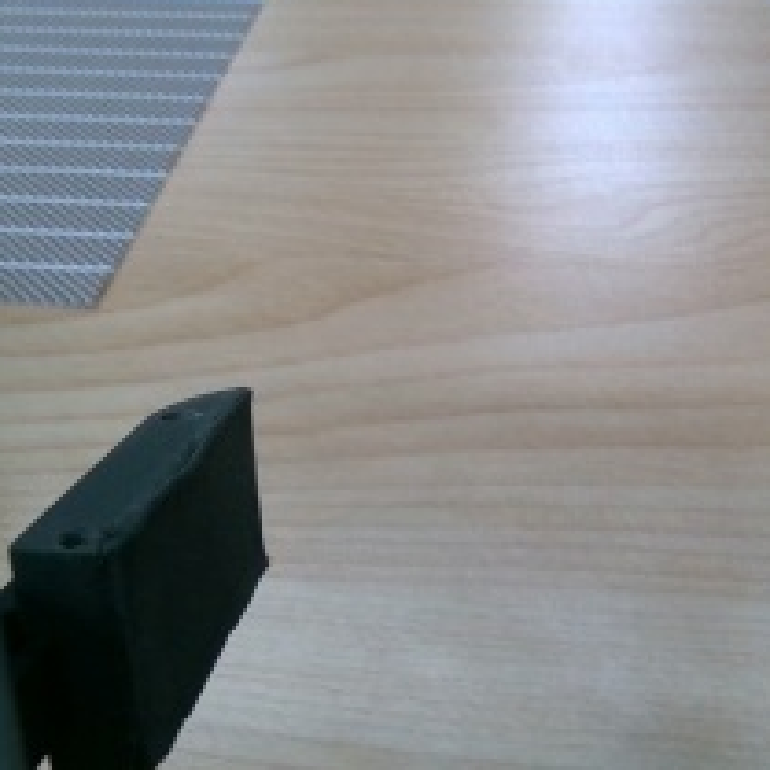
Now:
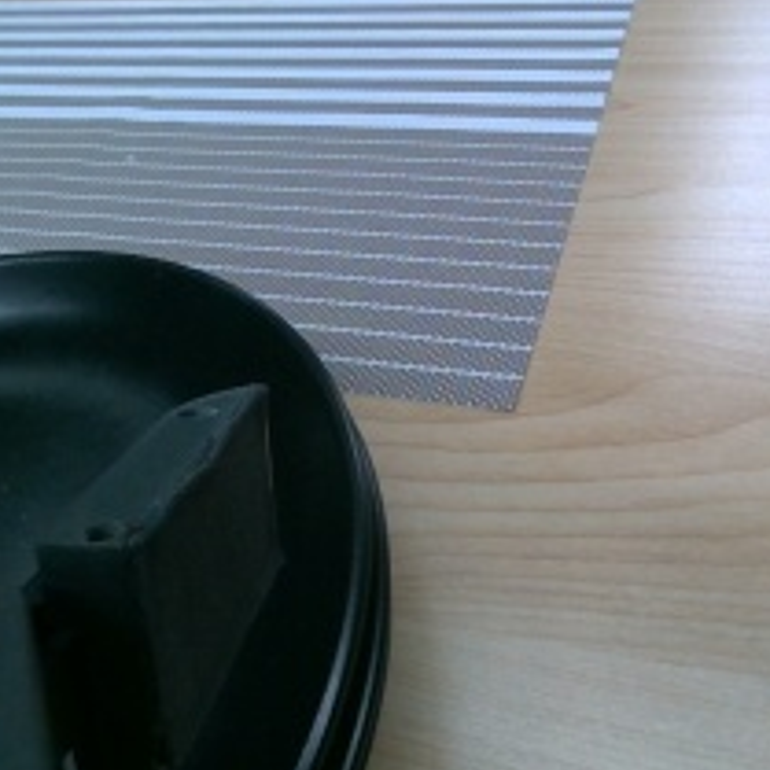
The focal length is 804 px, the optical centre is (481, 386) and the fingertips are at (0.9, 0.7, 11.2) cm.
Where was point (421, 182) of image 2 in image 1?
[42, 55]
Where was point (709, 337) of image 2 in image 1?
[336, 214]
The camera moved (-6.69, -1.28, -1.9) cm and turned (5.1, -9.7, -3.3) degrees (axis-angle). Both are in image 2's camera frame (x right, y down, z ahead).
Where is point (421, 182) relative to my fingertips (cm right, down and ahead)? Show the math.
Match in image 1: (42, 55)
Lens distortion: small
Corrected for the turn = (42, 55) rotated by (-5.1, 9.7, 3.3) degrees = (231, 137)
Parallax in x = 231 - 421 = -190 px
Pixels from centre = 231 - 481 = -250 px
Depth = (focal length × move right - pixels from centre × move ahead) / parallax = (804 × (-6.69) - (-250) × (-1.9)) / (-190) = (-5378.76 - 475) / (-190) = -5853.76 / (-190) = 30.8 cm
Right of the camera = (x - centre x) × depth / focal length = (421 - 481) × 30.8 / 804 = -2.3 cm
Down from the camera = (y - centre y) × depth / focal length = (182 - 386) × 30.8 / 804 = -7.8 cm
Offset = (right, down, depth) - fingertips = (-2.3, -7.8, 30.8) - (0.9, 0.7, 11.2) = (-3.2, -8.5, 19.6) cm
Is that point where the fingertips would close? no
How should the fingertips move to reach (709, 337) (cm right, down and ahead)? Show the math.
Match in image 1: (336, 214)
Lens distortion: small
Corrected for the turn = (336, 214) rotated by (-5.1, 9.7, 3.3) degrees = (483, 286)
Parallax in x = 483 - 709 = -226 px
Pixels from centre = 483 - 481 = 2 px
Depth = (focal length × move right - pixels from centre × move ahead) / parallax = (804 × (-6.69) - 2 × (-1.9)) / (-226) = (-5378.76 - (-3.8)) / (-226) = -5374.96 / (-226) = 23.8 cm
Right of the camera = (x - centre x) × depth / focal length = (709 - 481) × 23.8 / 804 = 6.7 cm
Down from the camera = (y - centre y) × depth / focal length = (337 - 386) × 23.8 / 804 = -1.5 cm
Offset = (right, down, depth) - fingertips = (6.7, -1.5, 23.8) - (0.9, 0.7, 11.2) = (5.8, -2.2, 12.6) cm
Is that point where the fingertips would close? no
